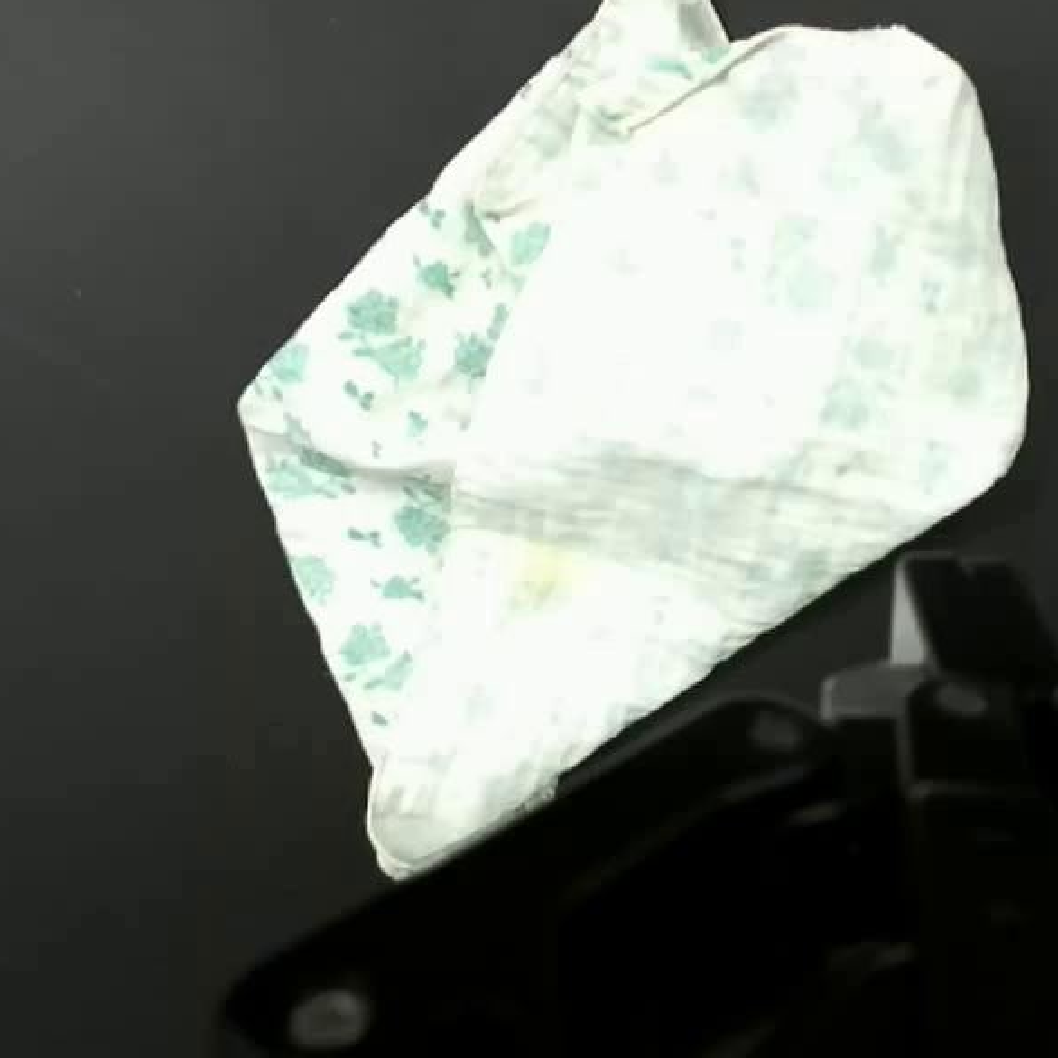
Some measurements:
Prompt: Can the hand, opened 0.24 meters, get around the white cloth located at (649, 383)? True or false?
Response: true

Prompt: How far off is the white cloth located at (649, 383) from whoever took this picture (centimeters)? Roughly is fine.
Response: Around 34 centimeters.

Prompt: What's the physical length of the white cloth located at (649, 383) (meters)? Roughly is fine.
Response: About 0.23 meters, I think.

